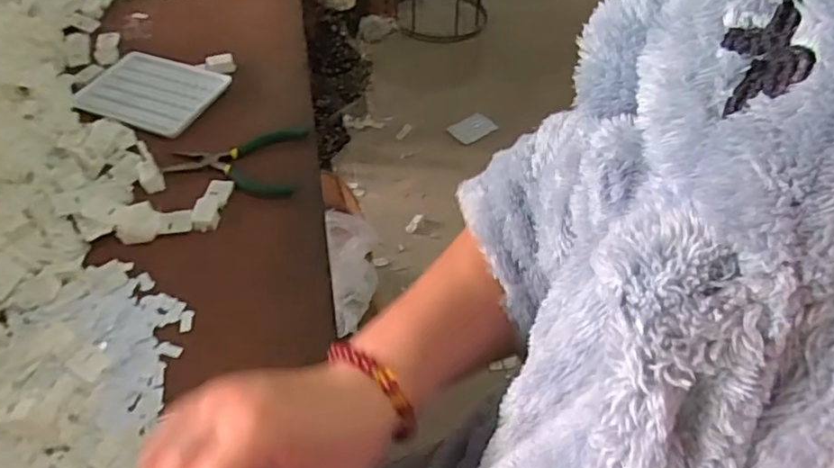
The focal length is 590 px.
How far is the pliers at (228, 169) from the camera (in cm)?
52.6
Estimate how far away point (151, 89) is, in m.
0.58
